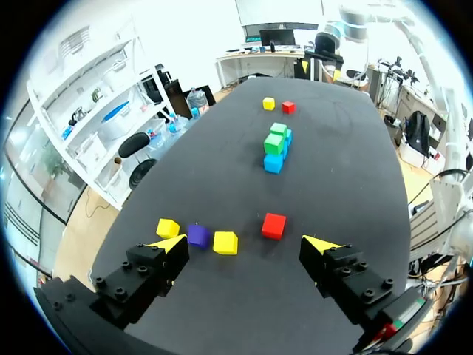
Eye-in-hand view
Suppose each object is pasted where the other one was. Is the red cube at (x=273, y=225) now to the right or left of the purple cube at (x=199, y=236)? Left.
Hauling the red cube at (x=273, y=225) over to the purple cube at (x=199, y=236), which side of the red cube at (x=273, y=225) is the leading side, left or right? Left.
